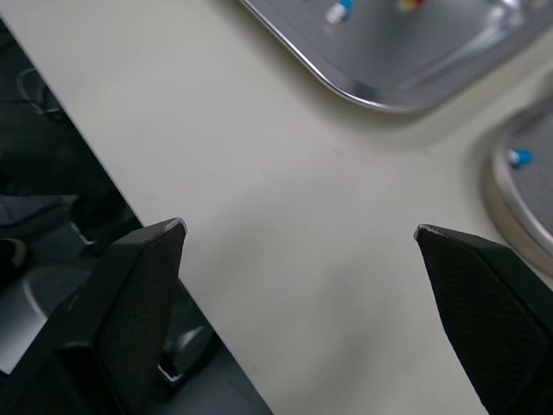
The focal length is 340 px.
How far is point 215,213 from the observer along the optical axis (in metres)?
0.167

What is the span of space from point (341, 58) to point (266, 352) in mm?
179

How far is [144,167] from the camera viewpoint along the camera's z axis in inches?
6.92

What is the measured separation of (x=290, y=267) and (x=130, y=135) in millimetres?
113

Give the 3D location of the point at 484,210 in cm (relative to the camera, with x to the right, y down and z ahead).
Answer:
(11.0, 0.0, 17.4)

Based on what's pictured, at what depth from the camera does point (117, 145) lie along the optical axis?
180 mm

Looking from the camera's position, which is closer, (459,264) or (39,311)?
(459,264)

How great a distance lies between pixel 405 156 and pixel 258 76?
0.323 feet

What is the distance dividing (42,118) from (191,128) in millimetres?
331

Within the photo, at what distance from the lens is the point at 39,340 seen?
55 millimetres

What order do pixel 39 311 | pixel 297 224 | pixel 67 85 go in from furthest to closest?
pixel 39 311
pixel 67 85
pixel 297 224

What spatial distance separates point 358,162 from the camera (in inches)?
7.19

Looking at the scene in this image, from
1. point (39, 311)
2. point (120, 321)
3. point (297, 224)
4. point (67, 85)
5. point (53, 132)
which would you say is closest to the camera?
point (120, 321)

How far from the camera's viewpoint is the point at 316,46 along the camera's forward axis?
0.710 ft

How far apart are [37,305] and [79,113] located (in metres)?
0.157

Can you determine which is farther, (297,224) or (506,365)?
(297,224)

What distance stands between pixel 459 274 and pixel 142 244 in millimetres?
74

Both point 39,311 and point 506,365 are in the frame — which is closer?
point 506,365

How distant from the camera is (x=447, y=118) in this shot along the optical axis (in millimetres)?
195

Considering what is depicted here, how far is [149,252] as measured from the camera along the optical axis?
75 mm

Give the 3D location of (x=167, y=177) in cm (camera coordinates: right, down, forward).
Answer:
(-5.6, -1.7, 17.4)

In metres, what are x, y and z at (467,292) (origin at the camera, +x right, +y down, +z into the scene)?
(0.044, 0.019, 0.077)

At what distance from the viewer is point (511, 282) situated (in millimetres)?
65
